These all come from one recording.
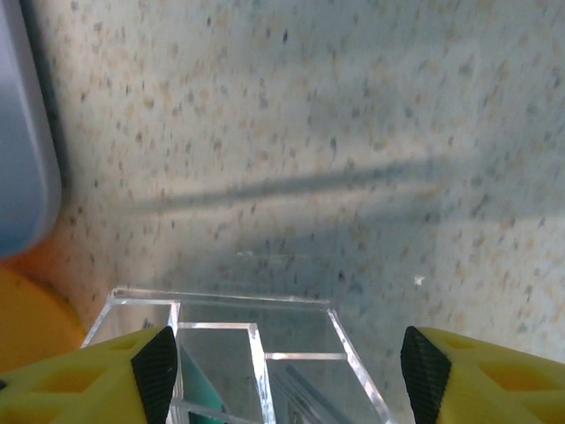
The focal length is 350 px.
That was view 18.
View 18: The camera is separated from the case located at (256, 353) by 0.144 m.
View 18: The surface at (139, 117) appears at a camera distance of 0.126 m.
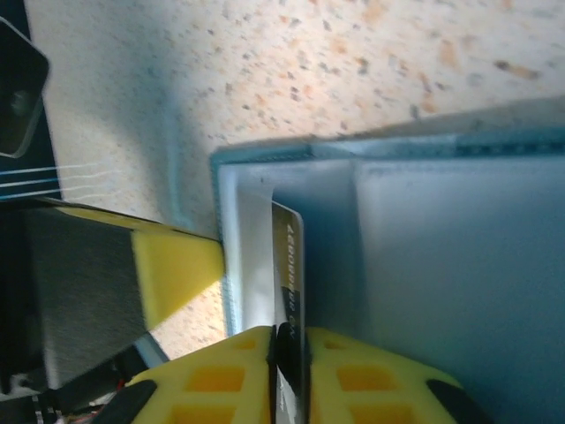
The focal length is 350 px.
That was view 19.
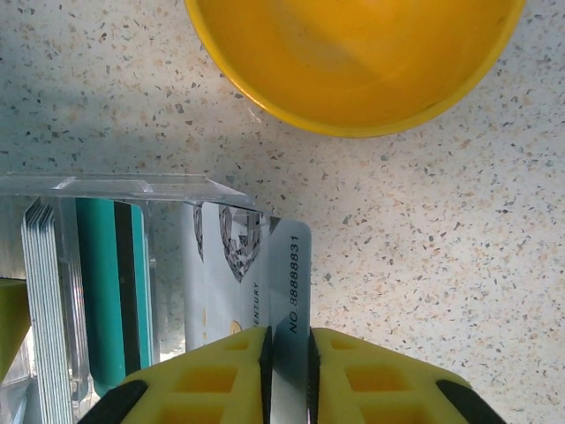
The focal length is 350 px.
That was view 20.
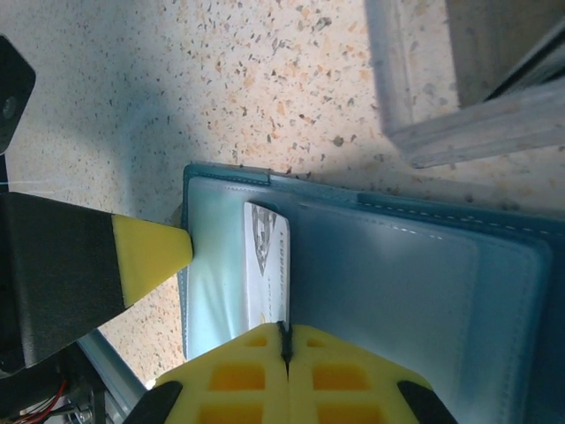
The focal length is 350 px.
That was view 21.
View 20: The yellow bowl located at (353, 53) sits 0.158 m from the camera.
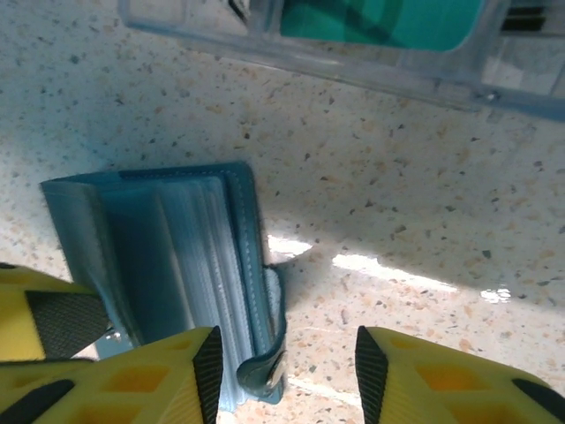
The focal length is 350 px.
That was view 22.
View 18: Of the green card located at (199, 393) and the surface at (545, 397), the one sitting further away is the green card located at (199, 393).
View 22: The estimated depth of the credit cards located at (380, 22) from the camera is 0.087 m.
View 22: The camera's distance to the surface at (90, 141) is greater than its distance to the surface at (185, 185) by 0.026 m.
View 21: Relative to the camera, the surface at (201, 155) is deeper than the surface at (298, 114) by 0.042 m.
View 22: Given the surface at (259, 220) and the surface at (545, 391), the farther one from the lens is the surface at (259, 220).
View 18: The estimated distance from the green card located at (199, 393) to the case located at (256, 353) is 0.030 m.
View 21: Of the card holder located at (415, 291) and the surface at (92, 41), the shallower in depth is the card holder located at (415, 291).
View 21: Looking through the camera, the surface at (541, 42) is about 0.072 m away.
